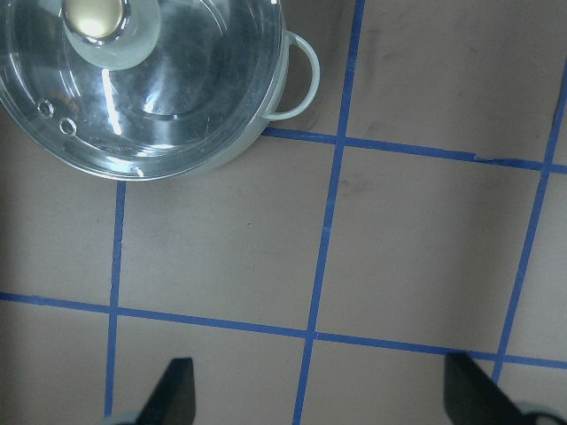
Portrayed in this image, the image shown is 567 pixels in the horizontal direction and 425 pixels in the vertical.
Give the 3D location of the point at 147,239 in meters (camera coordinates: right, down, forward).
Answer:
(-0.168, 0.035, 0.487)

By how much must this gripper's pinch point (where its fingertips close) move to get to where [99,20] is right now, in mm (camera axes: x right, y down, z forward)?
(-139, -188, 117)

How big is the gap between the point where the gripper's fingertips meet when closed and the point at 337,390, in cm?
39.8

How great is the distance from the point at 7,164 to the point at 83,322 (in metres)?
0.209

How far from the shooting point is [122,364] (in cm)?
51.5

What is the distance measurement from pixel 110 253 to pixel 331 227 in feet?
0.874

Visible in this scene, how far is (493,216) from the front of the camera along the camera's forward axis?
476mm

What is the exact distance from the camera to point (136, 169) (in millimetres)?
354

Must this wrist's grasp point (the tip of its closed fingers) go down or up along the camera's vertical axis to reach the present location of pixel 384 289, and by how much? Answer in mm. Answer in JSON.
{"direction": "down", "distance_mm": 36}

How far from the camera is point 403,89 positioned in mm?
453

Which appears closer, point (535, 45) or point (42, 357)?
point (535, 45)

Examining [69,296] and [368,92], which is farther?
[69,296]

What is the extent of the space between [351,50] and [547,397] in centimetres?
49.0

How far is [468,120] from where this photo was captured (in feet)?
1.503

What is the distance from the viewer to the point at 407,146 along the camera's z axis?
0.464m

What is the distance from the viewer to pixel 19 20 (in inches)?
13.13

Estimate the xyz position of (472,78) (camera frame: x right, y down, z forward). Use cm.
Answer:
(20.2, -14.5, 45.0)

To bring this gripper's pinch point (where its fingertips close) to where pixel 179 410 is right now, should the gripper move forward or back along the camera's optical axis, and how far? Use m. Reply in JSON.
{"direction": "back", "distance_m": 0.035}

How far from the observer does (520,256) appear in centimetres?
48.4

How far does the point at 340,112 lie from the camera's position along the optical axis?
45.8 centimetres

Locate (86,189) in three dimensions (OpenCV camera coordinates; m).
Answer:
(-0.236, -0.023, 0.477)

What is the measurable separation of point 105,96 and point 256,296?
0.274m

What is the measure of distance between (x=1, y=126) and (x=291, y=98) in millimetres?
334

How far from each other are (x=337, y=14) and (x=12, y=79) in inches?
12.45
